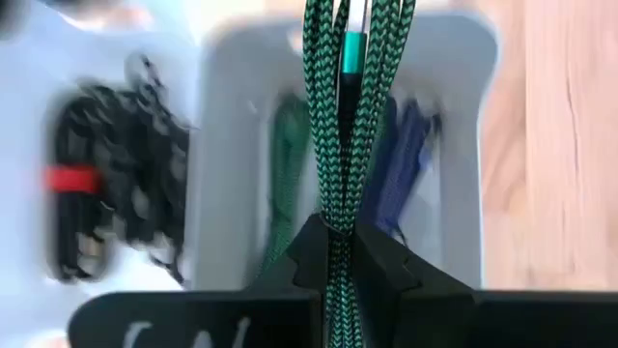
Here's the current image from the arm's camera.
Please tell me the depth of the teal plug at pixel (354, 48) as seen from the camera. Answer in cm. No need to be exact. Just the number.
9

What is the depth value of the spot at (93, 229), in cm? No need to be exact. Just the number.
22

Which of these is closer to the viewer: the spot at (151, 152) or the spot at (402, 278)?
spot at (402, 278)

